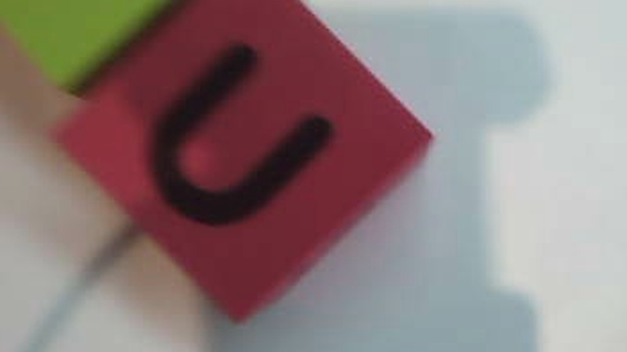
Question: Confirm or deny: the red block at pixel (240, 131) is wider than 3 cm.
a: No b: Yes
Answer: b

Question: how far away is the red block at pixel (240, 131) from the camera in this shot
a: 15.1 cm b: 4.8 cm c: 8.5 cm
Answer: a

